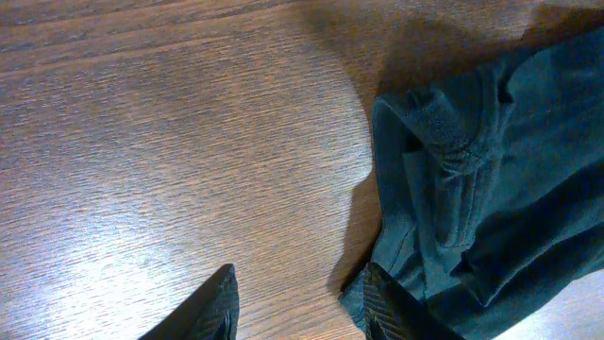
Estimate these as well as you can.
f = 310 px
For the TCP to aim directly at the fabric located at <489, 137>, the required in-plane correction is 7.2 cm to the right and 3.3 cm up.
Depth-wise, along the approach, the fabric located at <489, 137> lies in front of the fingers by 3.9 cm.
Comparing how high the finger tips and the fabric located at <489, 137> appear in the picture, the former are lower.
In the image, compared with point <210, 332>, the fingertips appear higher.
